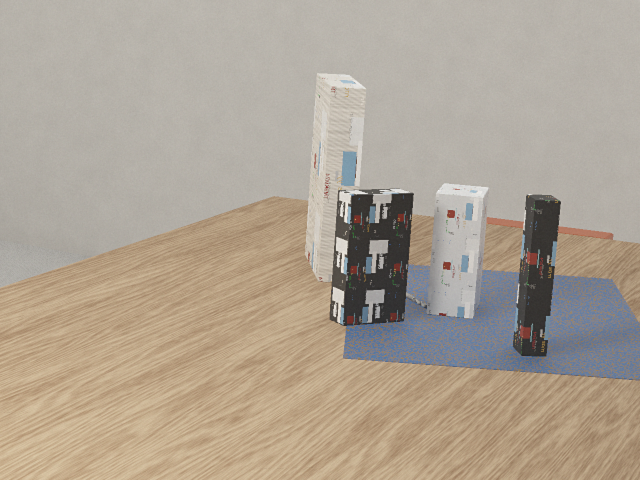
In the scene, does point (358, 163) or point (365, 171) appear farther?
point (365, 171)

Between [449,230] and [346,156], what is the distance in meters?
0.23

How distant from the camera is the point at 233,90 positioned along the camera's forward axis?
6237 millimetres

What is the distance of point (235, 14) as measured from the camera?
618.9cm

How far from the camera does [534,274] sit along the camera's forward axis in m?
2.12

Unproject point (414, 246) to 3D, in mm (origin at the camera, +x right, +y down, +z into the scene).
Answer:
(159, 11, 2827)

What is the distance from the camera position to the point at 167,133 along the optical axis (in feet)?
21.00

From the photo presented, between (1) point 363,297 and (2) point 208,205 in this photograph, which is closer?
(1) point 363,297

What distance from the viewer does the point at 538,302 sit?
2.13m

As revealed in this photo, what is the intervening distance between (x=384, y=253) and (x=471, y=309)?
165mm

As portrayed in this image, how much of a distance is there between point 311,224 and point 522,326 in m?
0.56

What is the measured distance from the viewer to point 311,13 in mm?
6040

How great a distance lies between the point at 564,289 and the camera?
256.0 cm

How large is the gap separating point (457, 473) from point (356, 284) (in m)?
0.60

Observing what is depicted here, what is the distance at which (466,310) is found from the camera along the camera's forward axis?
232.6 cm

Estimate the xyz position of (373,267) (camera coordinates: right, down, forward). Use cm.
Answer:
(7.1, 3.7, 224.3)

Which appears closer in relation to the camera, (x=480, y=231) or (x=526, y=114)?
(x=480, y=231)
